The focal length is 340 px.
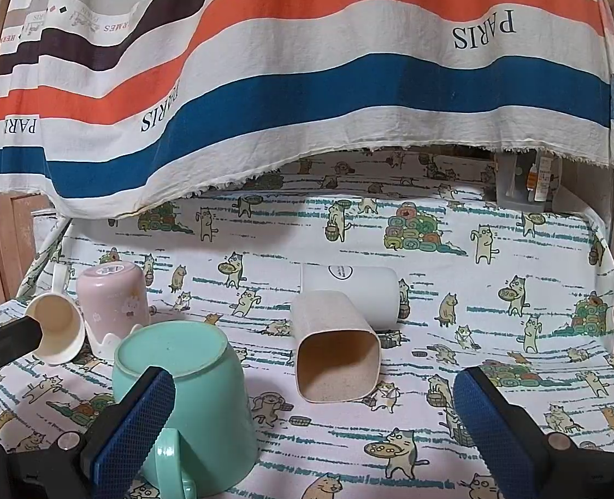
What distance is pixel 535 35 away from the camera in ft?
0.876

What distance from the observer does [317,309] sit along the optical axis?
29.2 centimetres

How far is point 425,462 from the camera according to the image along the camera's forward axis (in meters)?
0.184

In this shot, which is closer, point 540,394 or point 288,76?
point 540,394

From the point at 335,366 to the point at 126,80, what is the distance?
1.741 ft

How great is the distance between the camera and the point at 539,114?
0.962 feet

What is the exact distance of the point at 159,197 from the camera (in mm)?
398

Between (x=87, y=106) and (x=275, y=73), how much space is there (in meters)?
0.377

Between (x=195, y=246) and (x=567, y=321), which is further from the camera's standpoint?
(x=195, y=246)

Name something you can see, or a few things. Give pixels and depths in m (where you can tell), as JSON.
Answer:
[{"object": "beige square tumbler", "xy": [337, 351], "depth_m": 0.310}, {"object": "white cylindrical cup", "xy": [354, 297]}]

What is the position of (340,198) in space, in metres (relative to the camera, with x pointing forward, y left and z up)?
(0.435, -0.043, 0.067)

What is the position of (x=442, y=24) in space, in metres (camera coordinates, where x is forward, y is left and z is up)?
(0.353, -0.179, 0.308)

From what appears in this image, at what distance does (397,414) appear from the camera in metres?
0.239

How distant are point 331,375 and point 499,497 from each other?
7.19 inches

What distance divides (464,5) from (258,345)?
52.5 centimetres

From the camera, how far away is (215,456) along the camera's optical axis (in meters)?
0.158

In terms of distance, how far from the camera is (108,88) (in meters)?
0.471
